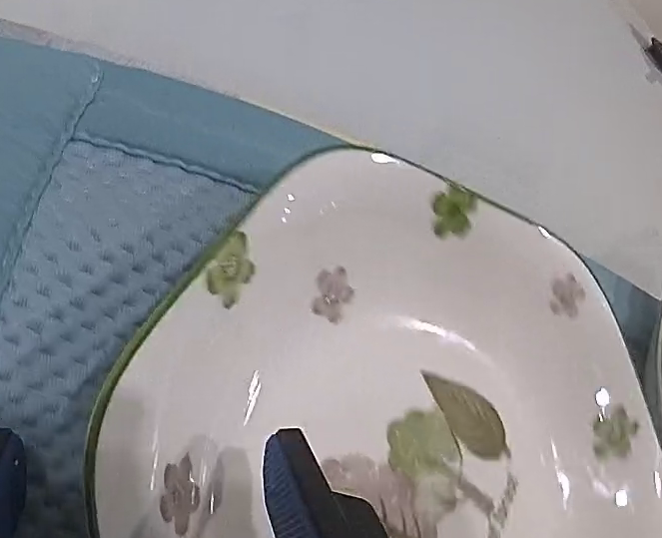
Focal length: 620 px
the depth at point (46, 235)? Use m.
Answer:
Approx. 0.127m.
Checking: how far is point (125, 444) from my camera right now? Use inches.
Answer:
Approx. 3.9in.
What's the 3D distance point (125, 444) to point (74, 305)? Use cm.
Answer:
Approx. 3.9cm.
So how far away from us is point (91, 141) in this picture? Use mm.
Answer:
Approx. 144mm.
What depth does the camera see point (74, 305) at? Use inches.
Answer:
Approx. 4.9in.
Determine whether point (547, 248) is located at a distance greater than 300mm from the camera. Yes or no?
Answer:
No.
